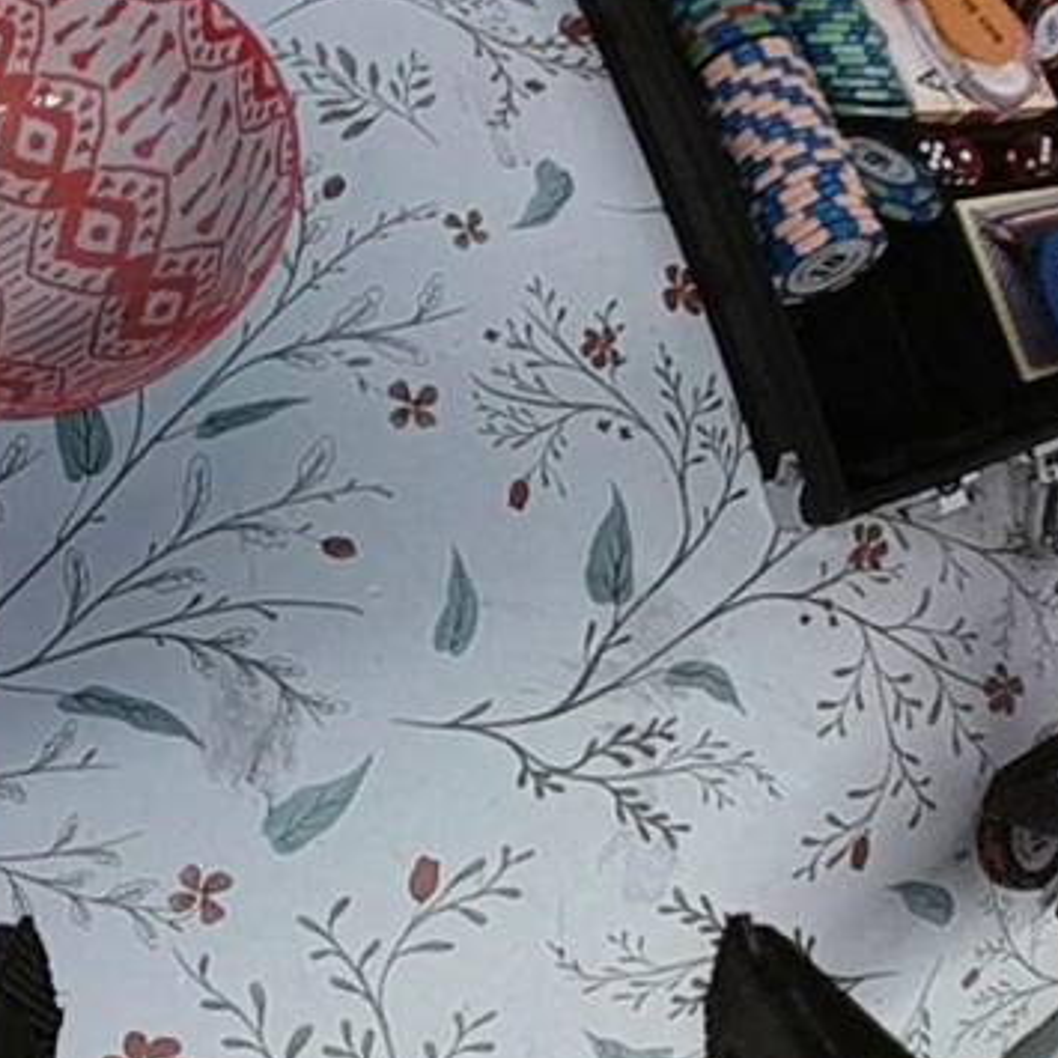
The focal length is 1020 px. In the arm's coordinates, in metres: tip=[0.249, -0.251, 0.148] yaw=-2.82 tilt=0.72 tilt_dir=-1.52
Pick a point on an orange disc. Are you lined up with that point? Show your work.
Orange disc: at (973, 1)
Where the gripper would land if lowered straight down: (244, 829)
Error right in the picture ≈ 0.246 m
Error up in the picture ≈ 0.267 m
Picture right, in the arm's axes = (cos(yaw), sin(yaw)) = (cos(-2.82), sin(-2.82)) = (-0.949, -0.316)
Picture up, in the arm's axes = (-sin(yaw), cos(yaw)) = (0.316, -0.949)
Move = error right * picture right + error up * picture up = 0.246 * (-0.949, -0.316) + 0.267 * (0.316, -0.949) = (-0.149, -0.331) m
Target = tip + move = (0.249, -0.251) + (-0.149, -0.331) = (0.100, -0.582) m
Distance to move = sqrt((-0.149)^2 + (-0.331)^2) = 0.363 m
Lined up (within 0.02 m)? 0.363 >= 0.02, so no
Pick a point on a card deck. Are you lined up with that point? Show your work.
Card deck: at (904, 43)
Where the gripper would land if lowered straight down: (244, 829)
Error right in the picture ≈ 0.216 m
Error up in the picture ≈ 0.246 m
Picture right, in the arm's axes = (cos(yaw), sin(yaw)) = (cos(-2.82), sin(-2.82)) = (-0.949, -0.316)
Picture up, in the arm's axes = (-sin(yaw), cos(yaw)) = (0.316, -0.949)
Move = error right * picture right + error up * picture up = 0.216 * (-0.949, -0.316) + 0.246 * (0.316, -0.949) = (-0.127, -0.302) m
Target = tip + move = (0.249, -0.251) + (-0.127, -0.302) = (0.122, -0.553) m
Distance to move = sqrt((-0.127)^2 + (-0.302)^2) = 0.328 m
Lined up (within 0.02 m)? 0.328 >= 0.02, so no
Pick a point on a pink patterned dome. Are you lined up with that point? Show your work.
Pink patterned dome: at (31, 180)
Where the gripper would land if lowered straight down: (244, 829)
Error right in the picture ≈ -0.061 m
Error up in the picture ≈ 0.157 m
Picture right, in the arm's axes = (cos(yaw), sin(yaw)) = (cos(-2.82), sin(-2.82)) = (-0.949, -0.316)
Picture up, in the arm's axes = (-sin(yaw), cos(yaw)) = (0.316, -0.949)
Move = error right * picture right + error up * picture up = -0.061 * (-0.949, -0.316) + 0.157 * (0.316, -0.949) = (0.108, -0.130) m
Target = tip + move = (0.249, -0.251) + (0.108, -0.130) = (0.357, -0.381) m
Distance to move = sqrt(0.108^2 + (-0.130)^2) = 0.169 m
Lined up (within 0.02 m)? 0.169 >= 0.02, so no
